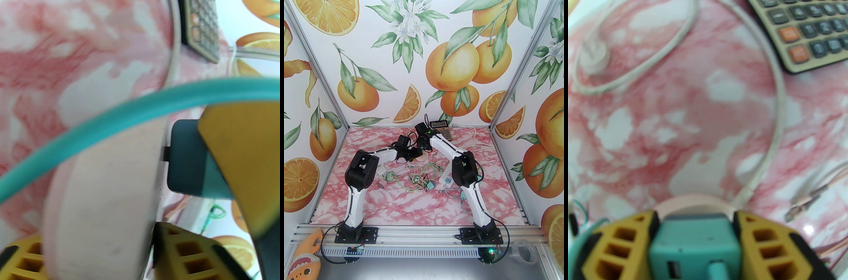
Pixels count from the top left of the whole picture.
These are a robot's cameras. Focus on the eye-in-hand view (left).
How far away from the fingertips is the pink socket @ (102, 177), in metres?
0.053m.

